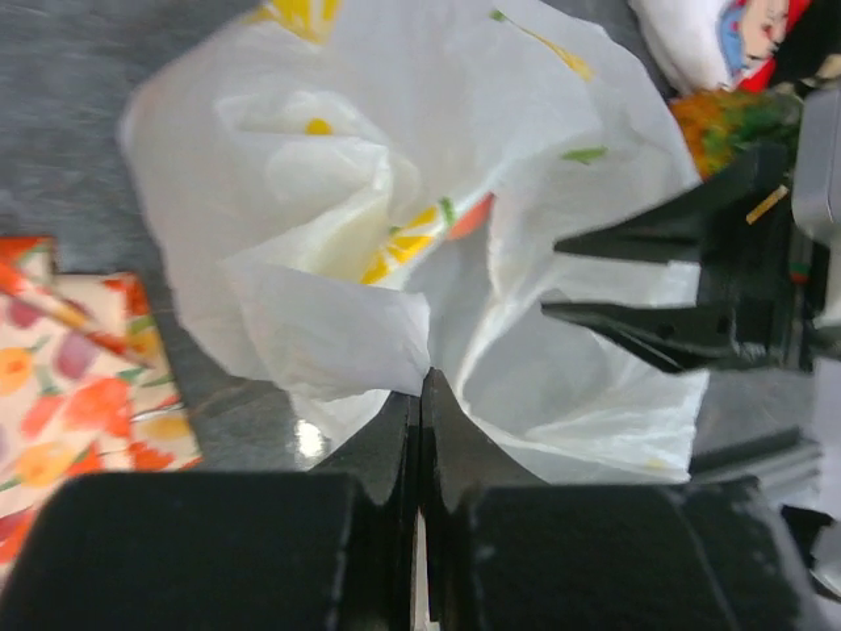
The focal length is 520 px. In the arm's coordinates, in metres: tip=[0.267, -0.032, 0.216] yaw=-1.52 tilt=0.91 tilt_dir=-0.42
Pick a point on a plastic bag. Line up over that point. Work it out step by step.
Plastic bag: at (308, 163)
Spot straight below the gripper: (261, 318)
Gap right in the image ≈ -0.005 m (as if seen from straight overhead; perspective puts the point's pixel right of the landing spot)
Gap up in the image ≈ 0.076 m
Image right, in the arm's axes = (cos(yaw), sin(yaw)) = (cos(-1.52), sin(-1.52)) = (0.051, -0.999)
Image up, in the arm's axes = (-sin(yaw), cos(yaw)) = (0.999, 0.051)
Move = gap right · image right + gap up · image up = -0.005 · (0.051, -0.999) + 0.076 · (0.999, 0.051) = (0.076, 0.009) m
Target = tip + move = (0.267, -0.032) + (0.076, 0.009) = (0.343, -0.023) m
Length of the move = √(0.076² + 0.009²) = 0.077 m
Lined up before the move (within 0.02 m)? 0.077 ≥ 0.02, so no
